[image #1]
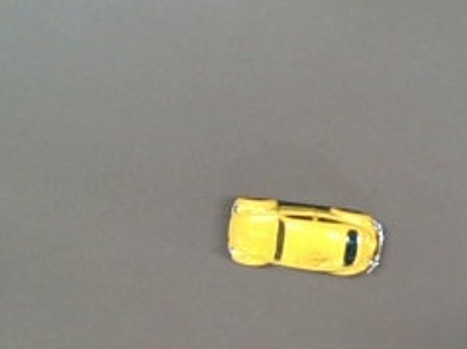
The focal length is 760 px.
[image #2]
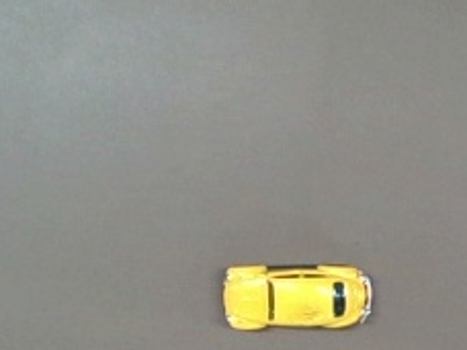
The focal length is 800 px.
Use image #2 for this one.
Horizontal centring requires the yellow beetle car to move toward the left.
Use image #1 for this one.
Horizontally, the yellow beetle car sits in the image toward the right.
